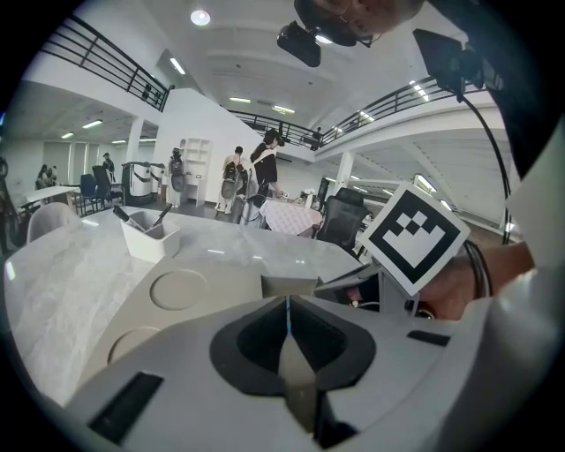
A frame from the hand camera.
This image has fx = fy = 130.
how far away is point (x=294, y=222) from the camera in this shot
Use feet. 5.3 feet
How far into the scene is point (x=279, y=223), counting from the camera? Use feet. 5.2 feet
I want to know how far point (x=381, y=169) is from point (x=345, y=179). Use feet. 5.9 feet
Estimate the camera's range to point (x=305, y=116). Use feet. 19.4 feet
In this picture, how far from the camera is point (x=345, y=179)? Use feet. 10.1 feet
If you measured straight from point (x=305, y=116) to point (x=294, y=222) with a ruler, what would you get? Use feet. 24.4 feet
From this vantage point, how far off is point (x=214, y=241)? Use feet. 1.3 feet
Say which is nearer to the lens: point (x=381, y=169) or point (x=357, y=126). point (x=357, y=126)
